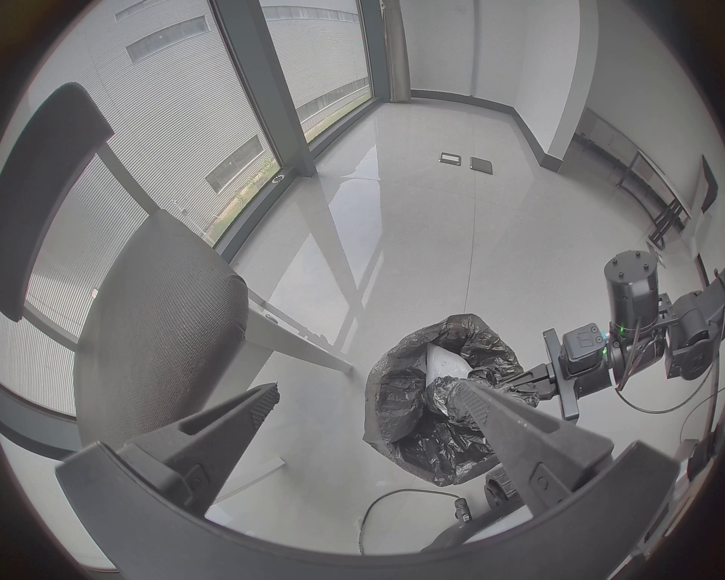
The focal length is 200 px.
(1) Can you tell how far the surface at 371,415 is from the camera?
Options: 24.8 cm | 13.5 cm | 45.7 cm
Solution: 24.8 cm
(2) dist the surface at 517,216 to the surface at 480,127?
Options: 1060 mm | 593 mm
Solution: 1060 mm
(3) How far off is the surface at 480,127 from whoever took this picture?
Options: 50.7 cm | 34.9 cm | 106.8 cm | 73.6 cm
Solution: 106.8 cm
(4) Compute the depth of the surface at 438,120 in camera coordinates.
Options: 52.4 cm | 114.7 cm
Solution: 114.7 cm
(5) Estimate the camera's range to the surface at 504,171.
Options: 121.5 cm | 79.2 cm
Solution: 79.2 cm
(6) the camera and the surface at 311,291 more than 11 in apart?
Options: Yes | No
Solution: Yes
